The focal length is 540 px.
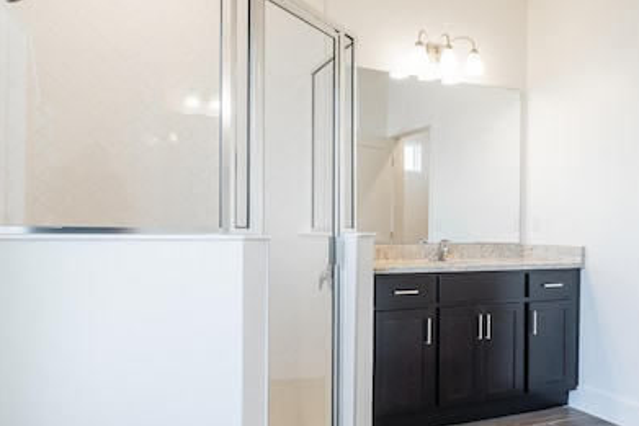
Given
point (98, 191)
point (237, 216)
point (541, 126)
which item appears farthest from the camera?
point (541, 126)

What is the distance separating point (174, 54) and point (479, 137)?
2.12 meters

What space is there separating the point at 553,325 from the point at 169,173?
2.44m

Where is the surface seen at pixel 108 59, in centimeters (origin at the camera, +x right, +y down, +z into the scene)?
(-97, -71, 258)

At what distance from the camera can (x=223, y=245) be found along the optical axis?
175 centimetres

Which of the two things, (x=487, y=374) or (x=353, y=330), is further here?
(x=487, y=374)

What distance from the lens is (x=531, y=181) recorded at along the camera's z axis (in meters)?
3.72

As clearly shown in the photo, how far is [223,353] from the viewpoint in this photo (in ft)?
5.73

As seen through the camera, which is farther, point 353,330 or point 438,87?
point 438,87

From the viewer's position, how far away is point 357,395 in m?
2.49

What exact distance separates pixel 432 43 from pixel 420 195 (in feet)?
3.32

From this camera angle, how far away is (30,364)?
1591 mm

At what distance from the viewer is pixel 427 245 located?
3476 millimetres

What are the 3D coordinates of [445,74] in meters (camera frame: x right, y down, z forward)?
(0.84, -0.92, 3.55)

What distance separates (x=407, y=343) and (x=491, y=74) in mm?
2016

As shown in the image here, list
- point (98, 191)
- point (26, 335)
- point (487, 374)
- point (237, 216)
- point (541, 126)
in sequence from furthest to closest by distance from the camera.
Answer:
point (541, 126), point (487, 374), point (98, 191), point (237, 216), point (26, 335)

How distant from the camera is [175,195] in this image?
221 centimetres

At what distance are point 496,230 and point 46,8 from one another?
2.89m

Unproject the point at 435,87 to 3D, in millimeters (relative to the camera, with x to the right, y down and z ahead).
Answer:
(774, -830, 3554)

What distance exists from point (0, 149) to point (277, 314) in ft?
3.71

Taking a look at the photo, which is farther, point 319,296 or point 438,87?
point 438,87

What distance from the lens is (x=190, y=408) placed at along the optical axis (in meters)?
1.72

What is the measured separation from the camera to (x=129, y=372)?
5.49ft
